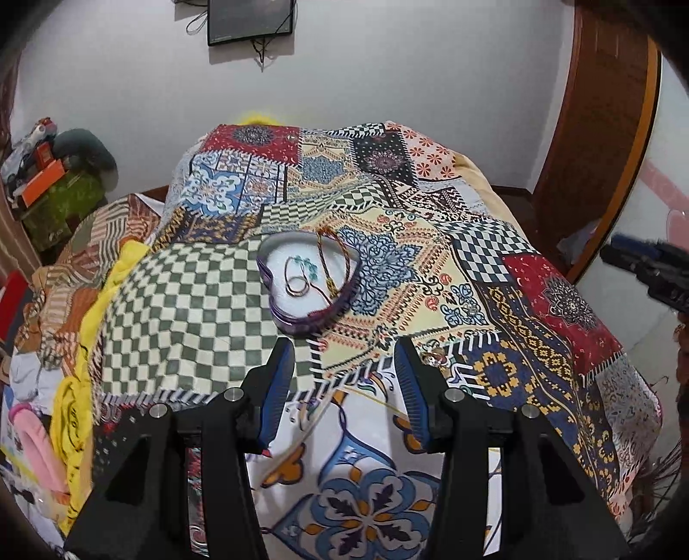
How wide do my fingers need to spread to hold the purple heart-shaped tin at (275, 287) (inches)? Approximately 3.5 in.
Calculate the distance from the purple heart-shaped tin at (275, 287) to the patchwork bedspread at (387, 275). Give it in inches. It comes to 4.5 in.
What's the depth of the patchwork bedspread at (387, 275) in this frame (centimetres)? About 27.2 cm from the camera.
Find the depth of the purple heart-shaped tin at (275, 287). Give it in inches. Approximately 9.5 in.
